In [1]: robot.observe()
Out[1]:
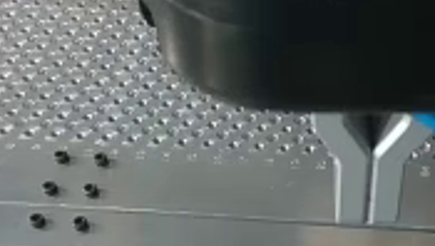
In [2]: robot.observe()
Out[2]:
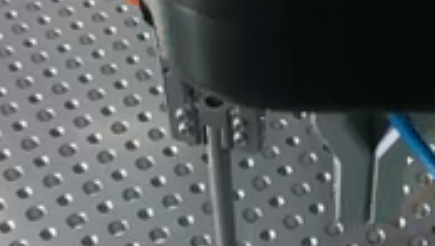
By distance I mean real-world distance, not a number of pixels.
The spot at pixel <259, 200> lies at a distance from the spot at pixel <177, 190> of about 4.1 centimetres.
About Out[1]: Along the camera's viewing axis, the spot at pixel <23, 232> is 54.9 centimetres out.
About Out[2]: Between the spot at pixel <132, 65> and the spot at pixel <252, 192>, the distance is 11.2 centimetres.
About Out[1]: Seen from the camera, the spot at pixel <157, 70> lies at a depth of 65.7 centimetres.
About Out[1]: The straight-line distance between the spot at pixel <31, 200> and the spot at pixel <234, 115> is 16.8 centimetres.
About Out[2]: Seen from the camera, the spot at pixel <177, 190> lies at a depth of 37.5 centimetres.
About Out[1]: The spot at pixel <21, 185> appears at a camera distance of 57.9 centimetres.
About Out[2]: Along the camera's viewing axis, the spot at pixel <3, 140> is 40.3 centimetres out.
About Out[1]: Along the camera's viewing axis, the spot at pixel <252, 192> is 55.8 centimetres out.
